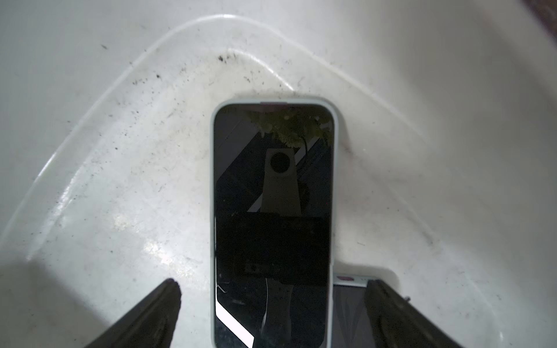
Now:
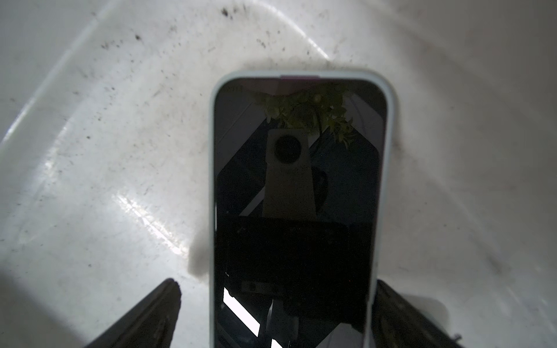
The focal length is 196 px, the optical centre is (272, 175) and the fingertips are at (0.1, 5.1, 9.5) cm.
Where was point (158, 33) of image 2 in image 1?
[173, 73]
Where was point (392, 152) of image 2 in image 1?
[342, 154]
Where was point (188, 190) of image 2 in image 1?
[193, 187]
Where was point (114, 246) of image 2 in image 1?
[132, 234]
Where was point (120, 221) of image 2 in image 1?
[138, 213]
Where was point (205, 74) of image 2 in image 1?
[207, 101]
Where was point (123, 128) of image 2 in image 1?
[143, 141]
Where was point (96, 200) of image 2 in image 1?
[119, 197]
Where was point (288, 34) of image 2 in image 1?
[265, 73]
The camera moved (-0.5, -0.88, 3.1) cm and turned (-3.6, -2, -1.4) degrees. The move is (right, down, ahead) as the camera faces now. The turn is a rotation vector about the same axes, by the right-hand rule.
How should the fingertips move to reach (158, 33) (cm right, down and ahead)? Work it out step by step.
In image 1: (173, 73)
Lens distortion: small
With the camera's turn undone = (173, 73) rotated by (3.6, 2, 1.4) degrees = (181, 56)
Disparity in x = 181 - 158 = 23 px
Pixels from centre = 181 - 272 = -91 px
Depth = (focal length * move right - pixels from centre * move ahead) / disparity = (196 * (-0.5) - (-91) * 3.1) / 23 = (-98 - (-282.1)) / 23 = 184.1 / 23 = 8.0 cm
Right of the camera: about -4.7 cm
Down from the camera: about -5.4 cm
From the fingertips = (right, down, depth) - fingertips = (-4.7, -5.4, 8.0) - (0.1, 5.1, 9.5) = (-4.8, -10.5, -1.5) cm
Would the fingertips close on that exact spot? no
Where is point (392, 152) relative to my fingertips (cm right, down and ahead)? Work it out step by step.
In image 1: (342, 154)
Lens distortion: small
With the camera's turn undone = (342, 154) rotated by (3.6, 2, 1.4) degrees = (351, 143)
Disparity in x = 351 - 392 = -41 px
Pixels from centre = 351 - 272 = 79 px
Depth = (focal length * move right - pixels from centre * move ahead) / disparity = (196 * (-0.5) - 79 * 3.1) / (-41) = (-98 - 244.9) / (-41) = -342.9 / (-41) = 8.4 cm
Right of the camera = (x - centre x) * depth / focal length = (392 - 272) * 8.4 / 196 = 5.1 cm
Down from the camera = (y - centre y) * depth / focal length = (152 - 175) * 8.4 / 196 = -1.0 cm
From the fingertips = (right, down, depth) - fingertips = (5.1, -1.0, 8.4) - (0.1, 5.1, 9.5) = (5.0, -6.1, -1.1) cm
Would the fingertips close on that exact spot? no
